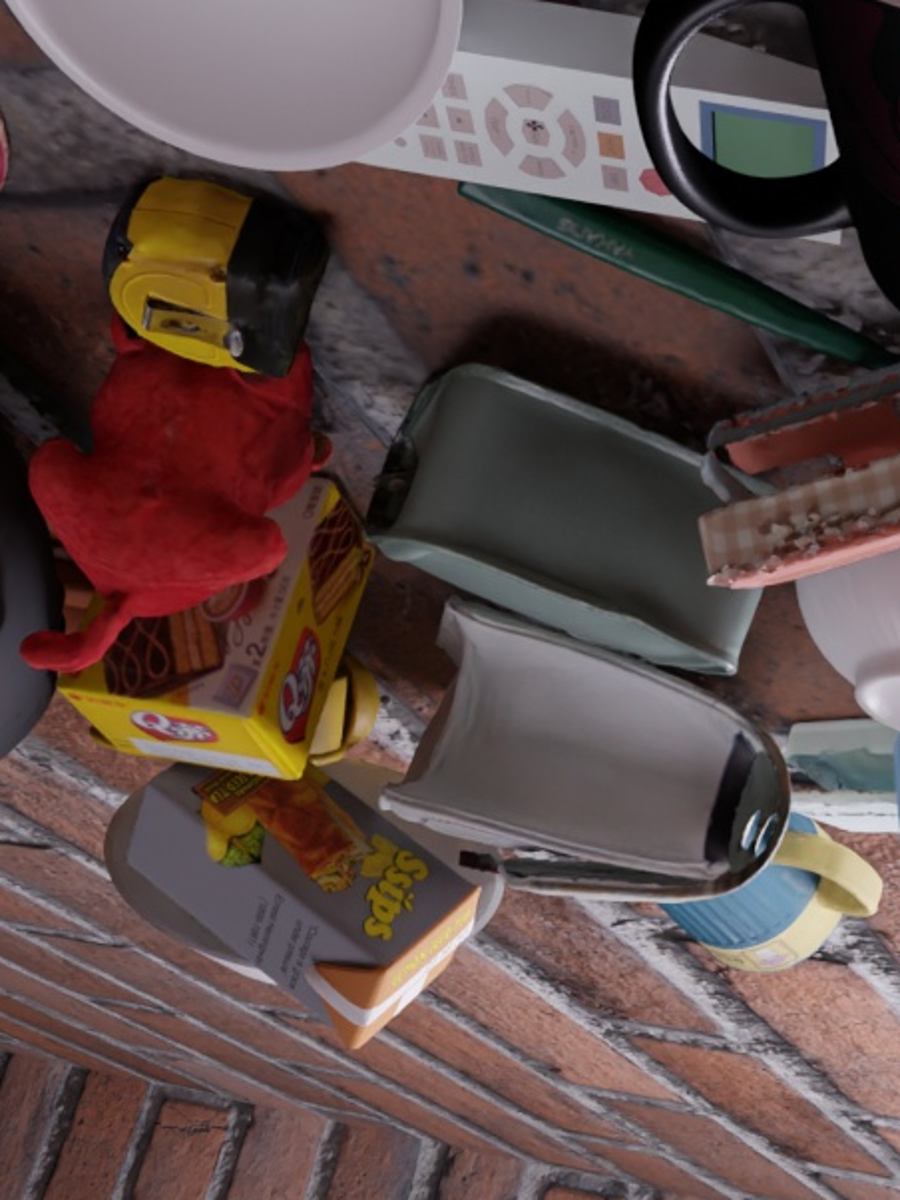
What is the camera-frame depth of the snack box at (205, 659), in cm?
70.8
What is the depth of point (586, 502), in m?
0.565
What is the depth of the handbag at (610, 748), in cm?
72.1
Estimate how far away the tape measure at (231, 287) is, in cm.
55.2
